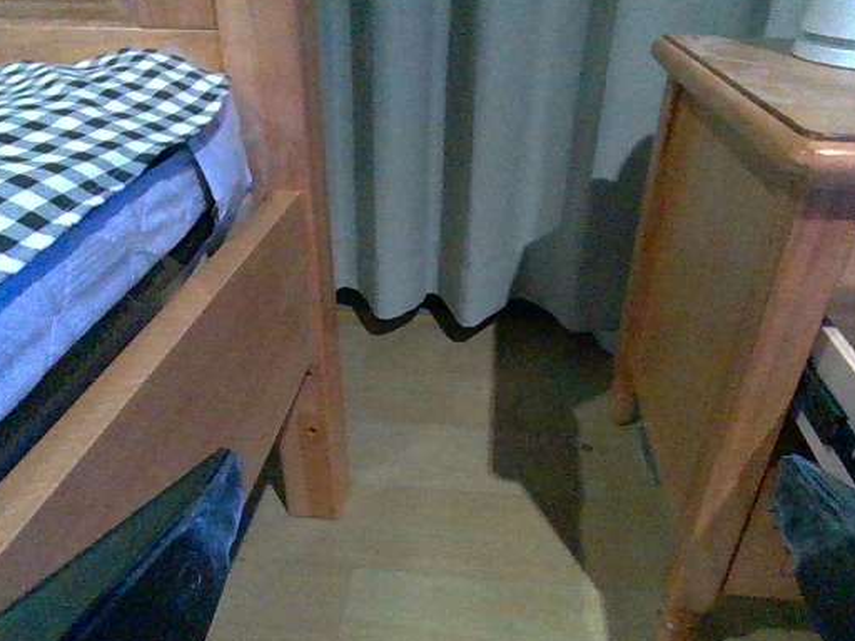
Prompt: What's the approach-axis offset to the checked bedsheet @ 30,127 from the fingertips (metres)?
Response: 0.28 m

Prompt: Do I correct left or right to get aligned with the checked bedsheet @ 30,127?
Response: left

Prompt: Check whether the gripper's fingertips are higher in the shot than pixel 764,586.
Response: yes

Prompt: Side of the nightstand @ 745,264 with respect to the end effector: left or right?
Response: right

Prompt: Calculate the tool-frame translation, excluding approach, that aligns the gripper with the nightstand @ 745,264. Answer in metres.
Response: right: 0.20 m; down: 0.11 m

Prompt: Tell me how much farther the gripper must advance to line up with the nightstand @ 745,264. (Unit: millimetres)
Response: 342 mm

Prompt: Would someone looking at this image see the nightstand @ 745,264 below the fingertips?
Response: no

